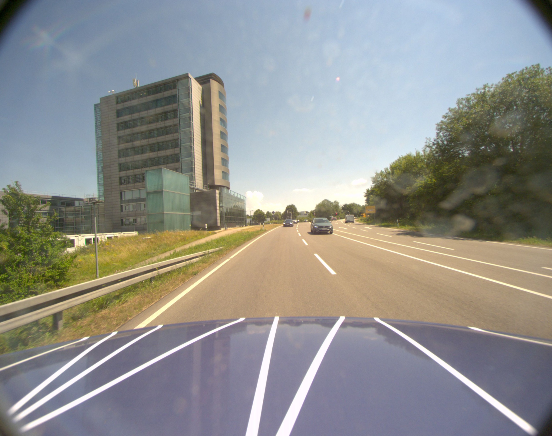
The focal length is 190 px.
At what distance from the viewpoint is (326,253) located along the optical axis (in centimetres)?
940

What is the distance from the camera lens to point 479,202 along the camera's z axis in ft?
59.6

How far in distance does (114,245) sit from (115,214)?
111 feet

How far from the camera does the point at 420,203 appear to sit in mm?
27746

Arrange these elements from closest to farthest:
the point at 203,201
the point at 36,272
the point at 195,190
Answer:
the point at 36,272, the point at 203,201, the point at 195,190

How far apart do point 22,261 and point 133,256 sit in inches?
355

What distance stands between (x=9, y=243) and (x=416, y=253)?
19.1 metres

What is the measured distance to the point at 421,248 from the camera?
9657mm

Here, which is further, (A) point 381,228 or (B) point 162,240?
(A) point 381,228

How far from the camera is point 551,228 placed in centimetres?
1248

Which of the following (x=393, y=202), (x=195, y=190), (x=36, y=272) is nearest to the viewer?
(x=36, y=272)

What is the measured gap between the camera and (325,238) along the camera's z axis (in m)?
15.6

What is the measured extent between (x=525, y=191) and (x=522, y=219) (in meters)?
2.44

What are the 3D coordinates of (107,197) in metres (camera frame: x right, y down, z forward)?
(-44.69, -5.85, 51.05)

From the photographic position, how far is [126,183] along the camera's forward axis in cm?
4923

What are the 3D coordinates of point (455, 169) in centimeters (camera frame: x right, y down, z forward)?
(1792, -504, 1943)

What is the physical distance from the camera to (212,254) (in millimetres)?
8522

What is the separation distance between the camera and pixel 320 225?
19.2m

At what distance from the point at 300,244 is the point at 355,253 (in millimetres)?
4257

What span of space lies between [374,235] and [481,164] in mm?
10710

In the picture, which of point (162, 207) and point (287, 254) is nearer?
point (287, 254)

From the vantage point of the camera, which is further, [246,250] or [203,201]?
[203,201]

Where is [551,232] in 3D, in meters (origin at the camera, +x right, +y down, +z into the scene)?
(16.93, 0.77, 11.95)
